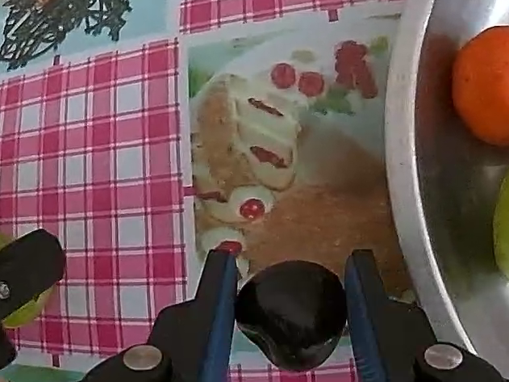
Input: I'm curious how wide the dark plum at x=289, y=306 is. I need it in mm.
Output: 26 millimeters
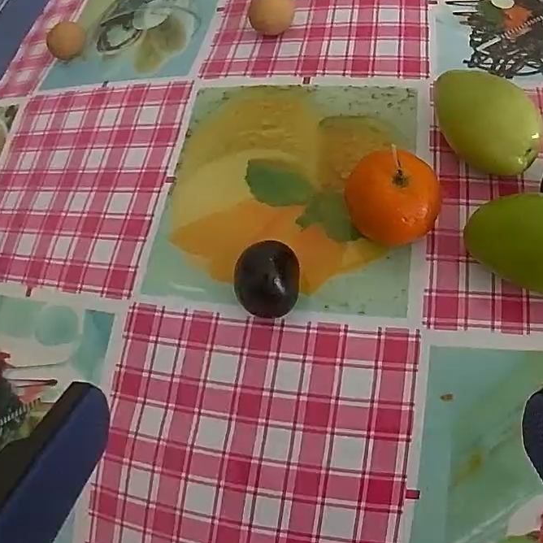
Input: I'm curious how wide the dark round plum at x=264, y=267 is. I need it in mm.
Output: 24 millimeters
